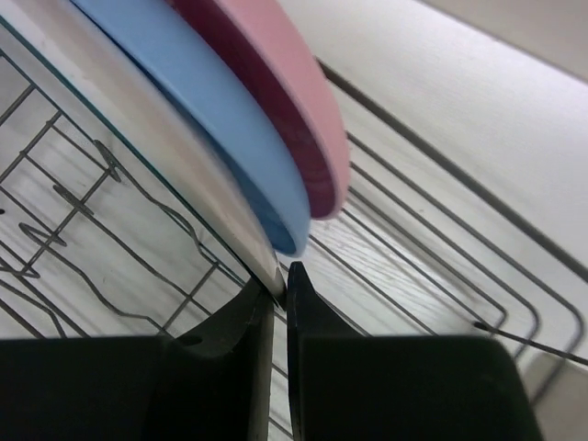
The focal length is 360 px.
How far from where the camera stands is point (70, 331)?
284 millimetres

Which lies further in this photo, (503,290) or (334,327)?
(503,290)

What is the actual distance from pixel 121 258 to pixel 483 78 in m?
0.332

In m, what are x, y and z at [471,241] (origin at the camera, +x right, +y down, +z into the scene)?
(0.142, 0.014, 0.291)

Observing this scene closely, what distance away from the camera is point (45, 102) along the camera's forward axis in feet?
0.977

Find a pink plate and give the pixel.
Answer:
(280, 83)

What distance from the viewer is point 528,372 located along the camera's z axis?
228 mm

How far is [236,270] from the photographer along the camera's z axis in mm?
289

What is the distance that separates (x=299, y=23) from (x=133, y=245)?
0.752 ft

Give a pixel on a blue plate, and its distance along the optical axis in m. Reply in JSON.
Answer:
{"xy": [216, 115], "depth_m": 0.090}

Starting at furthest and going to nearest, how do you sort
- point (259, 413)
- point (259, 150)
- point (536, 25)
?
point (536, 25)
point (259, 150)
point (259, 413)

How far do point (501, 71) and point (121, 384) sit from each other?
0.358 metres

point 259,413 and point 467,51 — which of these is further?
point 467,51

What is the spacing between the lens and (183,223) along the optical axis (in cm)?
29.0

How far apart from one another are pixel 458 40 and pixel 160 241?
0.298m

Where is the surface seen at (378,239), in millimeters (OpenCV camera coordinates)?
(67, 13, 291)

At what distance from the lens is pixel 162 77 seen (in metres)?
0.082

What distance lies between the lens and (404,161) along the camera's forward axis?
0.296m

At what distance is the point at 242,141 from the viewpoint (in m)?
0.096
